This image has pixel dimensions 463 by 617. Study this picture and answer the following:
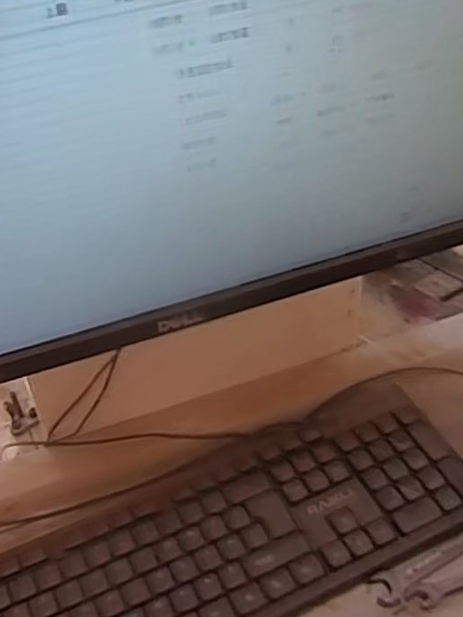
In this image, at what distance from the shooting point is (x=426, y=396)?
0.622 m

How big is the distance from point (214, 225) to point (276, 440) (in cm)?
22.3

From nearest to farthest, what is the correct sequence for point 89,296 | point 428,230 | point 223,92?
point 223,92 < point 89,296 < point 428,230

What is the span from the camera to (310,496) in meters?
0.497

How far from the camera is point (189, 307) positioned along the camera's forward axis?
1.289 ft

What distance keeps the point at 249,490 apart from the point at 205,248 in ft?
0.681

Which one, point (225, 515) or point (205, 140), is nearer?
point (205, 140)

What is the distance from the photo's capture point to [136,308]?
0.393 metres

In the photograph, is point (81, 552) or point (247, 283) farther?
point (81, 552)

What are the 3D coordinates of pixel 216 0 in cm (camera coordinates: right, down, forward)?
(-0.8, -13.8, 31.1)

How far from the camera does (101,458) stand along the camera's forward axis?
0.544m

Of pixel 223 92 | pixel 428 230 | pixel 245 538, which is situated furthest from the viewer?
pixel 245 538

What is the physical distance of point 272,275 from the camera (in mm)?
404

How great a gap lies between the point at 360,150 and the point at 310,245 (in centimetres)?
5.9

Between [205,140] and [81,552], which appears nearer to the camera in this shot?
[205,140]

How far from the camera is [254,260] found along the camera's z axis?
0.397 meters

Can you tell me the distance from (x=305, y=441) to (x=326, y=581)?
0.366 ft

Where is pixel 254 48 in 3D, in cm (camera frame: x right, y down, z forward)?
(1.0, -12.3, 32.9)

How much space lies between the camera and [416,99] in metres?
0.379

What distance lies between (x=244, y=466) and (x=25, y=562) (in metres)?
0.179

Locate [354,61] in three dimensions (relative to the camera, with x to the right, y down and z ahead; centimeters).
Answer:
(6.1, -12.4, 35.3)

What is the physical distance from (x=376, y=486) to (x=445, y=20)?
317mm

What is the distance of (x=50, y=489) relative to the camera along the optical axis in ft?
1.742
